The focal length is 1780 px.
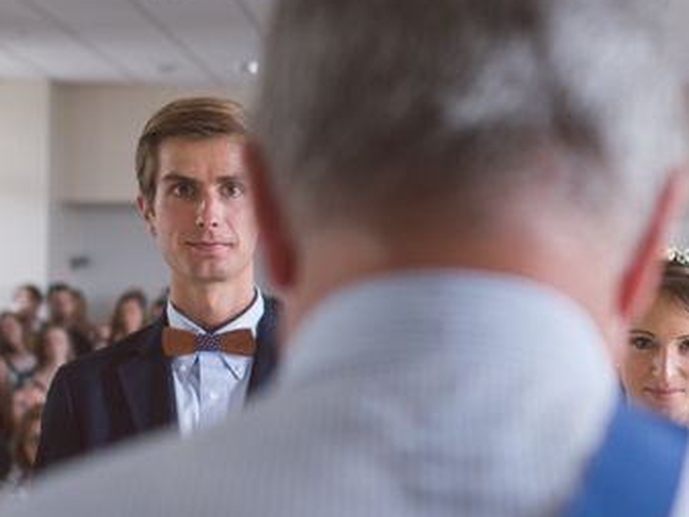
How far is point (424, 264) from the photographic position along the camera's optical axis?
2.52 feet

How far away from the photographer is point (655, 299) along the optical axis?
293 cm

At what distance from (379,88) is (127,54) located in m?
14.9

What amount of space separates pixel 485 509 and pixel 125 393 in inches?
66.4

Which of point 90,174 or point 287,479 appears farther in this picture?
point 90,174

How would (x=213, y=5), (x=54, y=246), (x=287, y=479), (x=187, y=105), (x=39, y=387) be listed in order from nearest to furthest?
1. (x=287, y=479)
2. (x=187, y=105)
3. (x=39, y=387)
4. (x=213, y=5)
5. (x=54, y=246)

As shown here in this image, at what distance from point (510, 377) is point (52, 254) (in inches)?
669

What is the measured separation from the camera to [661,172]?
0.83m

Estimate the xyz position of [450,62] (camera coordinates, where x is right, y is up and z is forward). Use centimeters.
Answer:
(5, 8, 76)

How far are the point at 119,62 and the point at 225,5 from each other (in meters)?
3.35

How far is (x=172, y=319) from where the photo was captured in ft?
7.95

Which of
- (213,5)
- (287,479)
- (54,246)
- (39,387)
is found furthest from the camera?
(54,246)

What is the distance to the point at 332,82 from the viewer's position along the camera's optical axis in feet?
2.56

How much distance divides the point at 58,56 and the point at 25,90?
1787 millimetres

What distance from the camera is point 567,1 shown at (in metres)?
0.78

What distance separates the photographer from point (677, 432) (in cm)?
79

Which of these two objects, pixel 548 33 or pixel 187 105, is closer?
pixel 548 33

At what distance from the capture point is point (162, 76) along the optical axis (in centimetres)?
1711

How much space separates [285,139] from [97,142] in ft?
57.0

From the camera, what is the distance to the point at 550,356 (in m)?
0.75

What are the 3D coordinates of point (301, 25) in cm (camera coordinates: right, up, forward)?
(-2, 10, 80)

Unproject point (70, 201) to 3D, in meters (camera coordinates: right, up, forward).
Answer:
(-2.72, 0.57, 17.97)

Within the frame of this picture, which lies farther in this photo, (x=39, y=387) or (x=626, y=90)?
(x=39, y=387)
